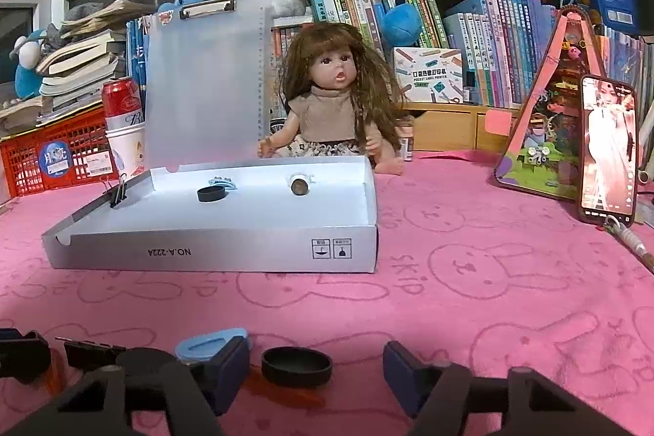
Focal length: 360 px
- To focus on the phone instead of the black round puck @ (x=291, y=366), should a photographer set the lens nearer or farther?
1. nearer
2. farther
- 2
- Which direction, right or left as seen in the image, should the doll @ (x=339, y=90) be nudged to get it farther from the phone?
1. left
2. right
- 1
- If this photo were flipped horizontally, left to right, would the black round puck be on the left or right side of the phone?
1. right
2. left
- 1
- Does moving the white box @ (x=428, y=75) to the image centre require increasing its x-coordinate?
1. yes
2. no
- 2
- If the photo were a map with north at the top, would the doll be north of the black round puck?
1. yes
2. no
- 1
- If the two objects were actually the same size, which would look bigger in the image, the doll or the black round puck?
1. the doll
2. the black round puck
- 2
